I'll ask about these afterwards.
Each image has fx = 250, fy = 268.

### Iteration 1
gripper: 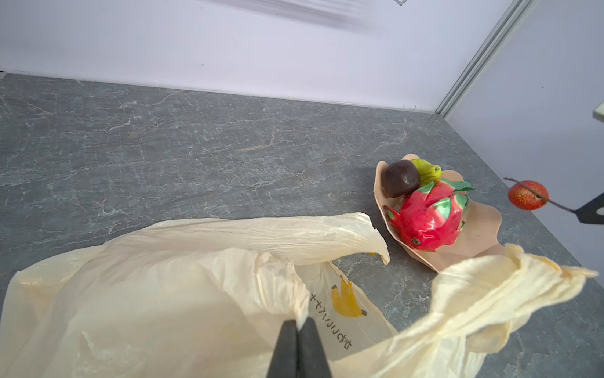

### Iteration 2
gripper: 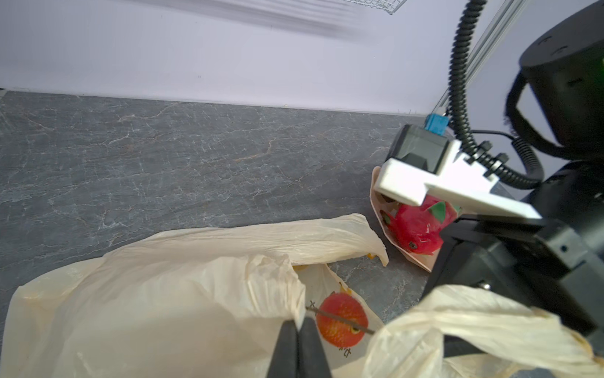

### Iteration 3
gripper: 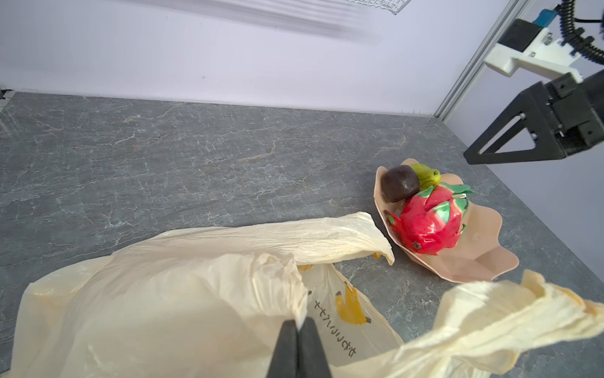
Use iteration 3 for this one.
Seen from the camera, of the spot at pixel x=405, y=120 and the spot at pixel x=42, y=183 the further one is the spot at pixel x=405, y=120.
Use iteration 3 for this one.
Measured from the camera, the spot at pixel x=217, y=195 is 42.6 cm away.
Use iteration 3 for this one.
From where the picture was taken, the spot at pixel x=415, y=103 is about 84.1 cm away.
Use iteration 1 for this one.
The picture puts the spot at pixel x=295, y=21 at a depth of 56.8 cm.
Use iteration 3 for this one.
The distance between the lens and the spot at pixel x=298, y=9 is 55.3 cm.
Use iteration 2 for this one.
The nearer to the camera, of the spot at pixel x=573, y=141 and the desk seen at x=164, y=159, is the spot at pixel x=573, y=141.
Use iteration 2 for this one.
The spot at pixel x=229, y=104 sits 61.3 cm from the camera.
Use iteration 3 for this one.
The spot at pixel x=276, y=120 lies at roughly 61.7 cm from the camera.
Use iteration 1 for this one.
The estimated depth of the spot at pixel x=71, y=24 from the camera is 45.0 cm.
